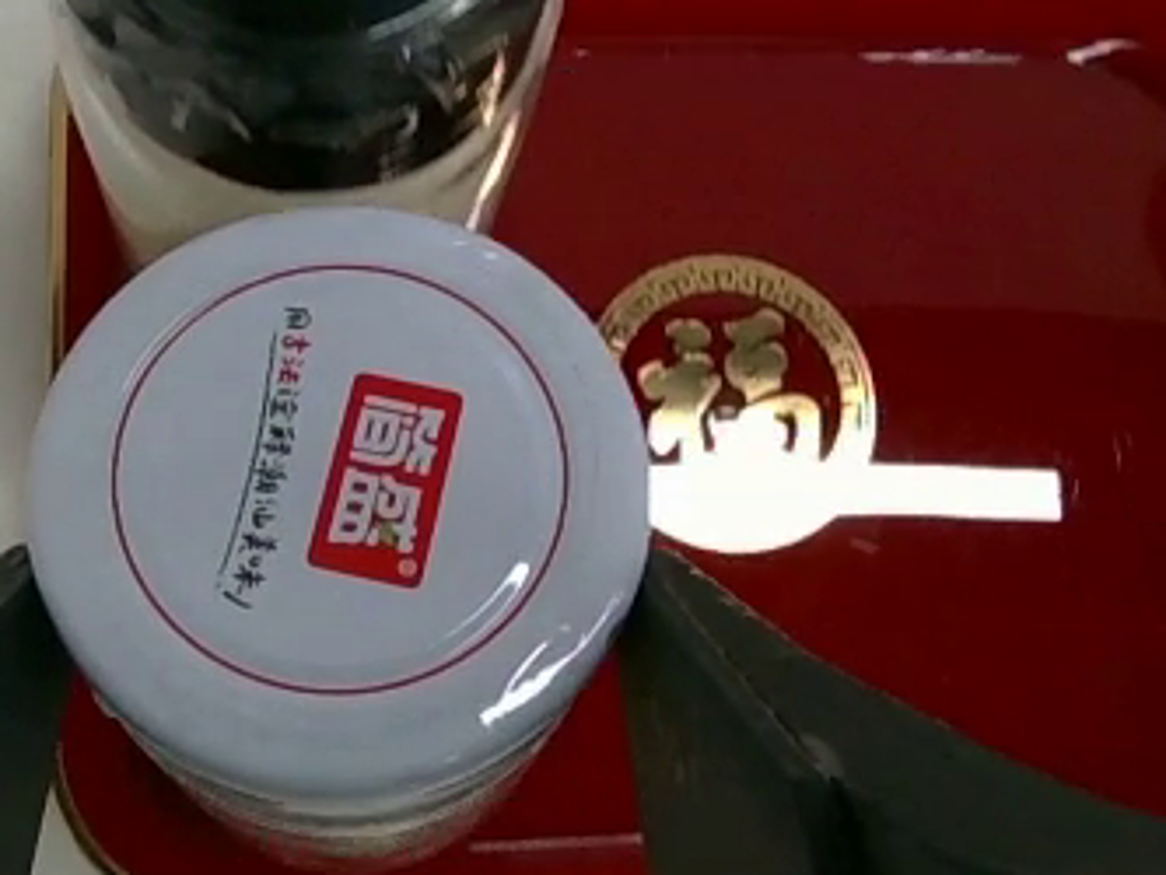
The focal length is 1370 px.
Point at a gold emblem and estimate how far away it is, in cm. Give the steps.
Position in the image: (765, 435)
Opposite edges: (712, 257), (787, 545)
Apparent size = √((787 − 712)² + (545 − 257)²) = 298 px
Physical size ≈ 5.6 cm
Depth = focal length × physical size ÷ apparent size = 1370 × 5.6 ÷ 298 = 25.7 cm
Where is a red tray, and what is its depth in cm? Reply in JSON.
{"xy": [996, 236], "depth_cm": 26.4}
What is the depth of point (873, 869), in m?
0.072
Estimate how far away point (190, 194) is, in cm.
16.5
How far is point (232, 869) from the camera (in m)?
0.213
